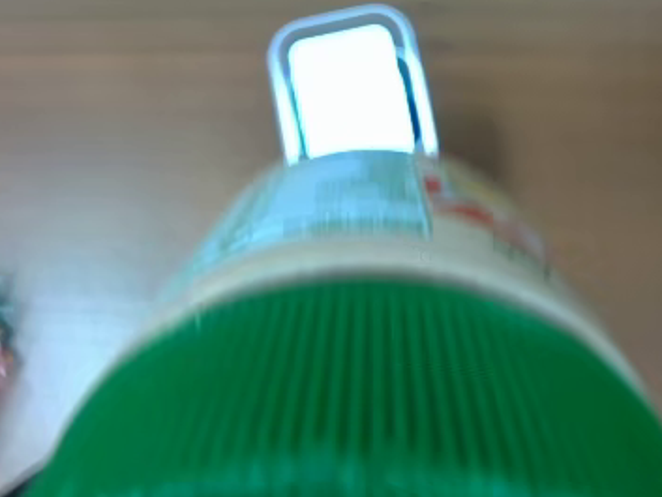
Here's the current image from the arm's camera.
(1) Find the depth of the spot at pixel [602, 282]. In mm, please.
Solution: 387
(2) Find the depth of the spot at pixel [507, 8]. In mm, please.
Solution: 376
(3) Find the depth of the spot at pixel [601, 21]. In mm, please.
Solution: 373
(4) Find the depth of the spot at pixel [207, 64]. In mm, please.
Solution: 482
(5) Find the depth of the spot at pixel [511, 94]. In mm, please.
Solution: 446
